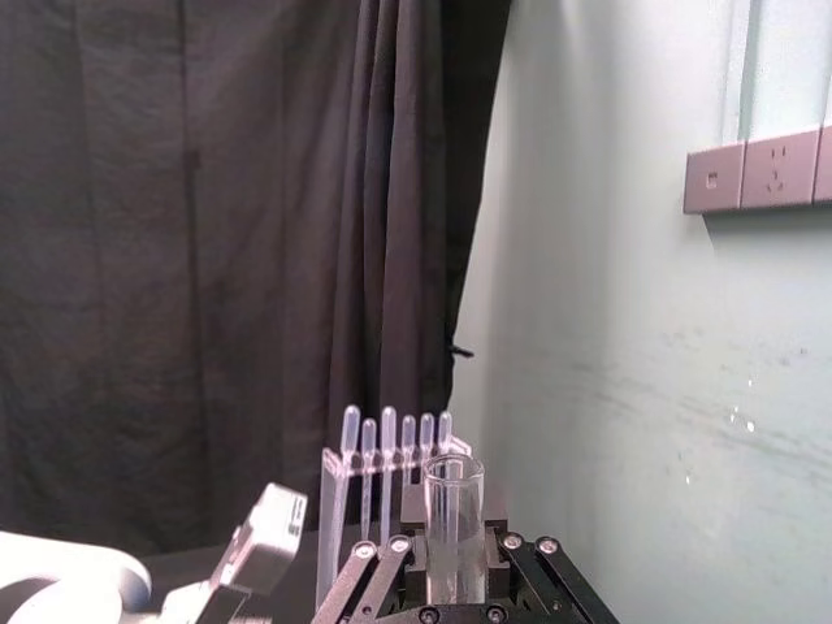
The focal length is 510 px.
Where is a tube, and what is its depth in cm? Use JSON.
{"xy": [455, 529], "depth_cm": 14.5}
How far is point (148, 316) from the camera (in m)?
1.11
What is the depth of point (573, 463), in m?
1.05
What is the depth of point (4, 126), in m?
1.00
